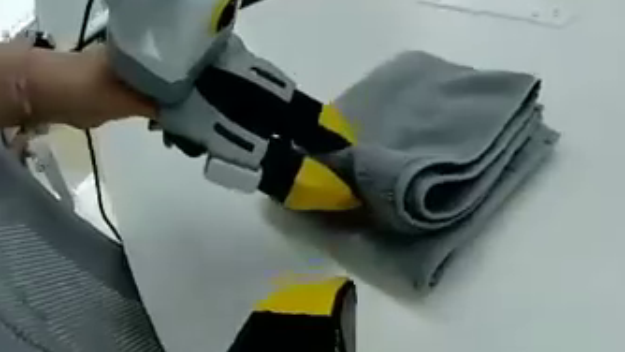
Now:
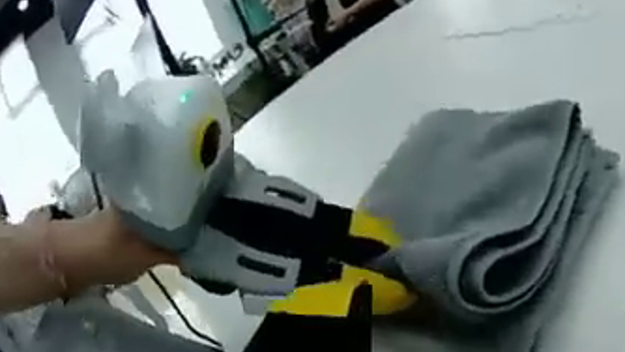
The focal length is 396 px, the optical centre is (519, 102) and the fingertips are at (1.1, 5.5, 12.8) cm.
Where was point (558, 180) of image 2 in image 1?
[503, 135]
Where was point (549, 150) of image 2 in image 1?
[504, 109]
